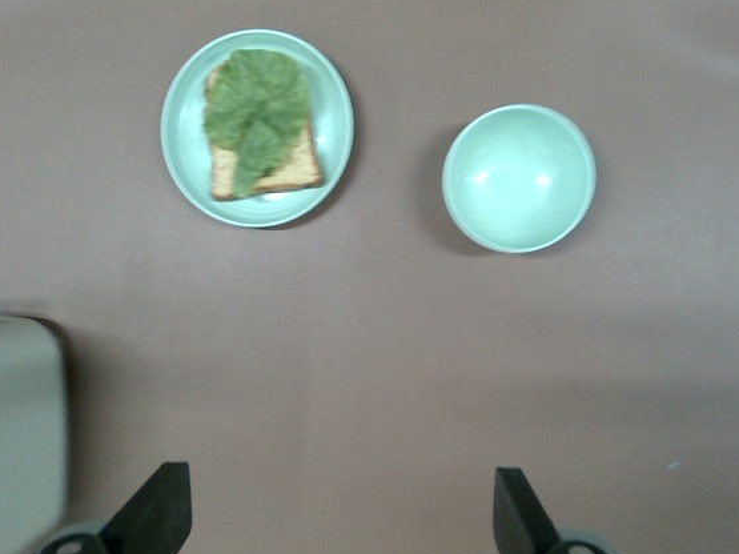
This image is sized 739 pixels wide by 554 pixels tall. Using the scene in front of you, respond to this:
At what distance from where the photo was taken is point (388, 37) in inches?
21.25

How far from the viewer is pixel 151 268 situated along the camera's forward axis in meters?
0.57

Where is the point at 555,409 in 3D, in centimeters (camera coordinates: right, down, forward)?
(19.5, 13.9, 53.0)

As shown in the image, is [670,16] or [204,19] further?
[204,19]

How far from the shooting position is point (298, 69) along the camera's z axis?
0.52 m

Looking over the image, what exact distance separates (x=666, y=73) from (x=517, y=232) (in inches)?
8.53

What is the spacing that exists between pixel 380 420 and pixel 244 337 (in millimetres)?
173

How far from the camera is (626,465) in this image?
0.52m

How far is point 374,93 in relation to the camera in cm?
54.3

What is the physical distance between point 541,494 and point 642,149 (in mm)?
370

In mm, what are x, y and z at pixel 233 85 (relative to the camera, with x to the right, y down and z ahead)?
(-137, -193, 530)

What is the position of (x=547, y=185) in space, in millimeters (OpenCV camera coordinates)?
(175, -89, 509)

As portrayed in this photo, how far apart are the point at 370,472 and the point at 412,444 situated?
0.181ft

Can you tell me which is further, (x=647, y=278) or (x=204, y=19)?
(x=204, y=19)

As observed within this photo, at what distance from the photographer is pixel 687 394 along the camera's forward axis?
0.52m

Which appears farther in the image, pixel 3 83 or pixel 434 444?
pixel 3 83

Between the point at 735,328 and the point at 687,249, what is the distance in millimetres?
93

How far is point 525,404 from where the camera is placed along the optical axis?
0.53 metres

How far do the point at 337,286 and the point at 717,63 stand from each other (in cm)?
43.7

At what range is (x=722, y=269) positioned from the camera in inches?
20.11

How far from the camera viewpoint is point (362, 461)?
1.811 ft
